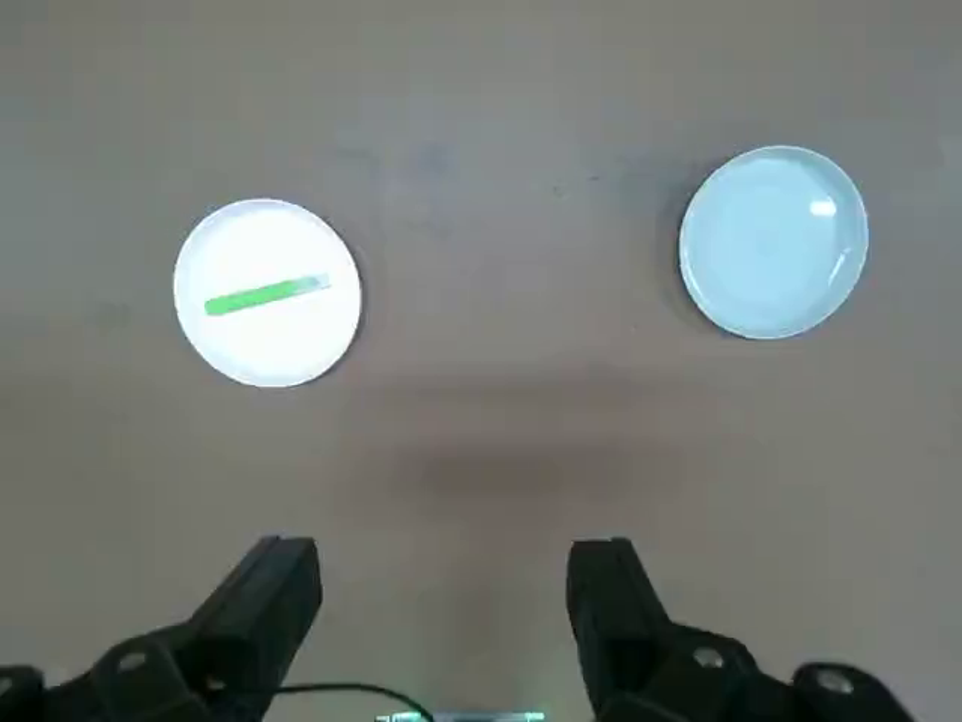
What's the actual width across the white plate at pixel column 773, row 251 (centimeters)?
Answer: 18.7
Depth estimate for the white plate at pixel column 773, row 251, please. [centimeters]
Answer: 57.9
Give me the depth of the green marker at pixel column 256, row 297. [centimeters]
Answer: 58.9
